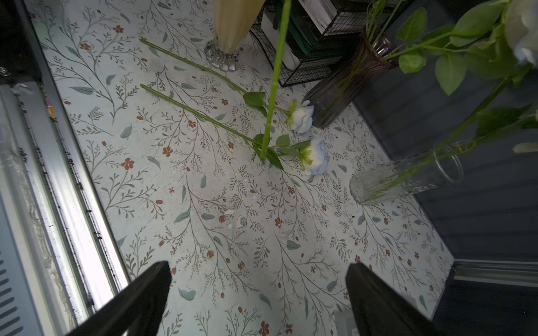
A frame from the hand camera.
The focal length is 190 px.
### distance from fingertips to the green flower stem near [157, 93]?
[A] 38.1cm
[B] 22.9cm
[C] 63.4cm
[A]

